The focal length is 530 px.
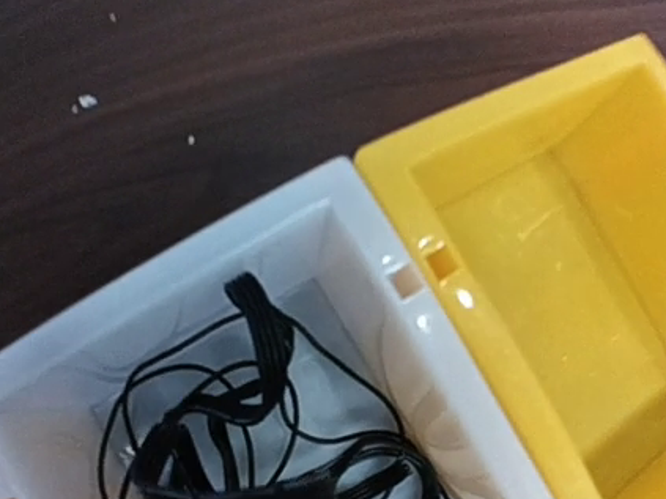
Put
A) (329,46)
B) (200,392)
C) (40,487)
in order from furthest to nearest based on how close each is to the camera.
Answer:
(329,46) > (200,392) > (40,487)

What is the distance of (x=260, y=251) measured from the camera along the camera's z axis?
0.131m

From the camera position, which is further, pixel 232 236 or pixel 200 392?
pixel 200 392

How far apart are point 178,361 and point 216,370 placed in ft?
0.047

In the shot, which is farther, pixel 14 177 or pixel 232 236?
pixel 14 177

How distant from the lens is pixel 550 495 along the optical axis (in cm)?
11.2

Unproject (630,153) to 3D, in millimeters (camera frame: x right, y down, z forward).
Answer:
(113, -39, 180)

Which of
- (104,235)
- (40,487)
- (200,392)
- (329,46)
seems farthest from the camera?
(329,46)

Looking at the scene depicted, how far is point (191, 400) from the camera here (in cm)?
17.1

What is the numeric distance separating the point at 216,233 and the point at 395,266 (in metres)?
0.043

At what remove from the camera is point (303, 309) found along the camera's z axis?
7.66 inches

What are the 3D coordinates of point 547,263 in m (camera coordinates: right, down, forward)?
(0.089, 0.005, 0.209)

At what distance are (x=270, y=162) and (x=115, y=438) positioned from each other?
0.400 ft

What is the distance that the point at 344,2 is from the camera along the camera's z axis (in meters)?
0.240

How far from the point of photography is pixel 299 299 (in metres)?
0.195

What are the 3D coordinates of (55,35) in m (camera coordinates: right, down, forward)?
(-0.136, -0.106, 0.223)

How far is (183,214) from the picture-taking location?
20.4cm

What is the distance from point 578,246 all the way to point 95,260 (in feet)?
0.659

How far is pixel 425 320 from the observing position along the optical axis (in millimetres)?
122

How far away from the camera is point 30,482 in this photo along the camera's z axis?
0.103 meters

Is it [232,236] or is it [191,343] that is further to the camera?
[191,343]

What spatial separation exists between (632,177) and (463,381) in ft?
0.408
